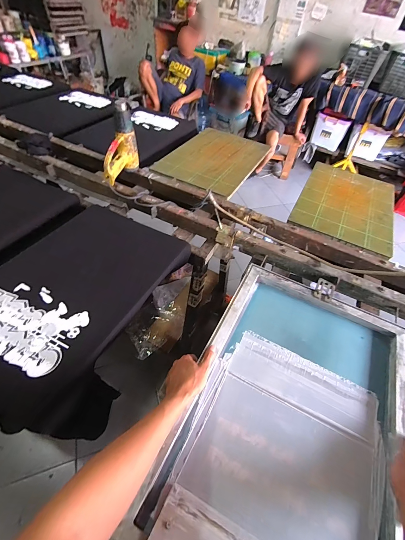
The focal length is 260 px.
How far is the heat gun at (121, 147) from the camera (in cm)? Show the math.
Edge pixels: (125, 100), (109, 185)
Physical span ~ 32.1 cm
Span in the image = sqrt((125 - 109)**2 + (185 - 100)**2) = 86 px
Depth = focal length * physical span / span in the image = 260 * 32.1 / 86 = 97.0 cm
